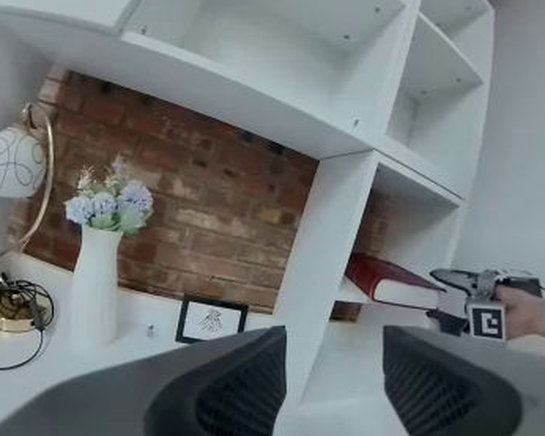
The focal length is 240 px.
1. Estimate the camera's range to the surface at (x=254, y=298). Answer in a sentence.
The depth of the surface at (x=254, y=298) is 67.8 centimeters.
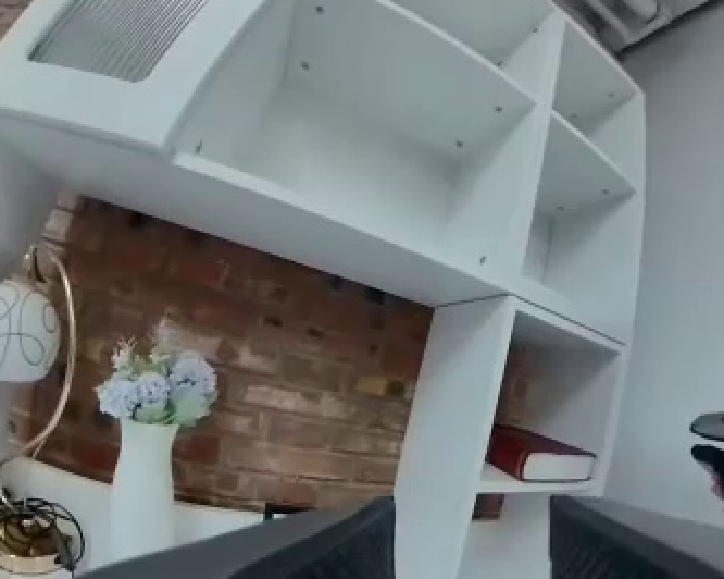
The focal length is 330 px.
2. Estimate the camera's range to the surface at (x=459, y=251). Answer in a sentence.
The depth of the surface at (x=459, y=251) is 54.7 centimeters.
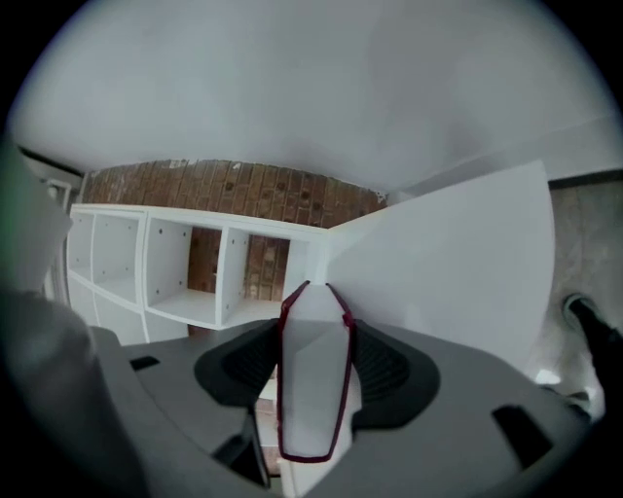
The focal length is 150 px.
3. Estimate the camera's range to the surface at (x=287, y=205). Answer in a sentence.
The depth of the surface at (x=287, y=205) is 66.0 centimeters.
